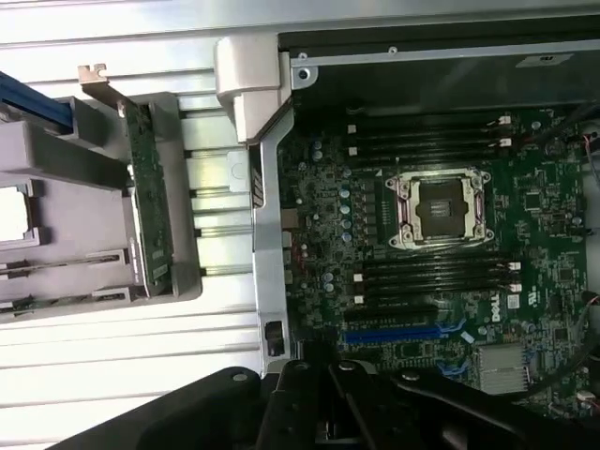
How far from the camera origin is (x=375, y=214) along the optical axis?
13.92 inches

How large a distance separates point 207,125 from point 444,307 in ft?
0.969

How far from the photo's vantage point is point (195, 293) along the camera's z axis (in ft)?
1.203

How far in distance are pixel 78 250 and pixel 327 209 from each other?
24.7 centimetres

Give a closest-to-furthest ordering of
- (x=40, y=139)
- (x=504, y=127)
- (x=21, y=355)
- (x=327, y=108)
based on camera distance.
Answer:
(x=40, y=139)
(x=327, y=108)
(x=504, y=127)
(x=21, y=355)

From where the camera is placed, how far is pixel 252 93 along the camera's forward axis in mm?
204

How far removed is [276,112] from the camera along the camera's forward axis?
0.672 feet

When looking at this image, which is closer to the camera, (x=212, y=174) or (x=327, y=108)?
(x=327, y=108)

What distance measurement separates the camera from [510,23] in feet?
0.667

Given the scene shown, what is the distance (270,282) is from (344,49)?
135 millimetres

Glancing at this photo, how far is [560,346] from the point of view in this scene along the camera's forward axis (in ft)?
1.179

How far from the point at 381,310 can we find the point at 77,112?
0.330 m

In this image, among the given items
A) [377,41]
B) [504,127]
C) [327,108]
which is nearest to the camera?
[377,41]

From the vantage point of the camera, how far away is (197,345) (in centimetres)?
37.1

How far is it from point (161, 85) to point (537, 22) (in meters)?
0.318

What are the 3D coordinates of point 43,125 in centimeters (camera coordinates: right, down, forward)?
(-20.9, -8.6, 29.9)

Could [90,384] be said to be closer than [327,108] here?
No

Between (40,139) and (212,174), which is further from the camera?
(212,174)

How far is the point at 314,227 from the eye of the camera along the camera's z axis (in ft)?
1.161

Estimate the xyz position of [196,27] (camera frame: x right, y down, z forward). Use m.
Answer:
(-0.103, -0.202, 0.366)

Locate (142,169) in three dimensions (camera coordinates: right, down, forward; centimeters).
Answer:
(-12.7, -4.9, 29.8)

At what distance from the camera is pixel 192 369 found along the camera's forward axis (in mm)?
371

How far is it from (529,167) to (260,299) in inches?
11.99
